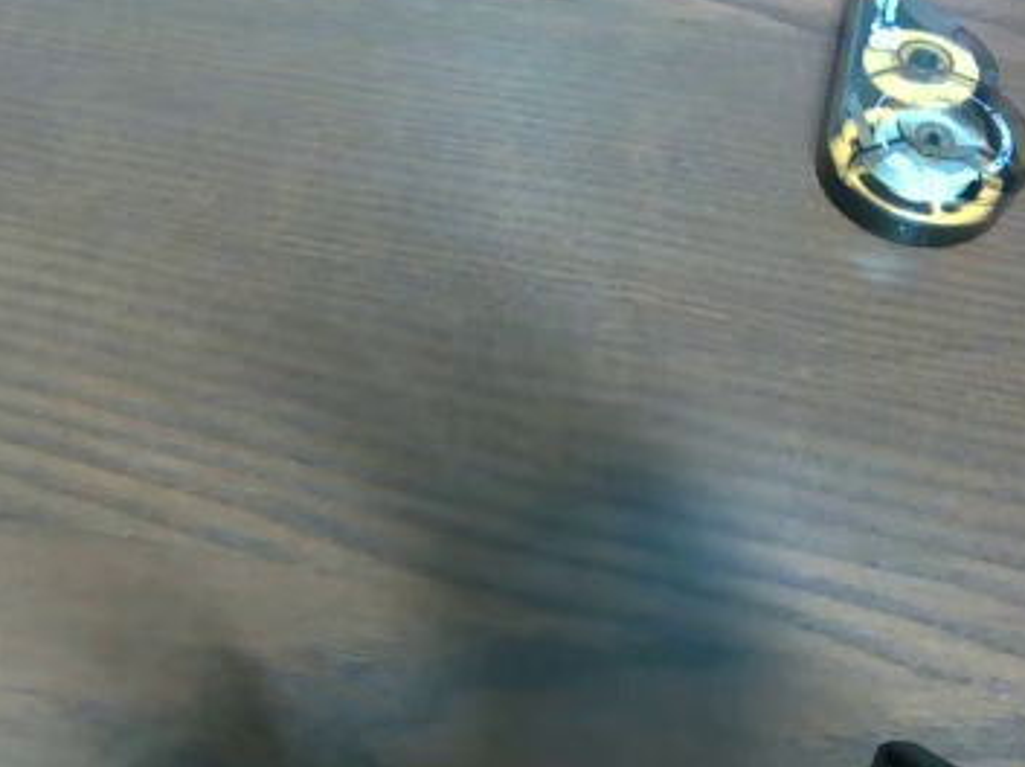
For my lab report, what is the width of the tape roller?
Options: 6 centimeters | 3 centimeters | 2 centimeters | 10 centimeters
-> 6 centimeters
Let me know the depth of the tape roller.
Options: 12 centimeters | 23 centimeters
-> 23 centimeters
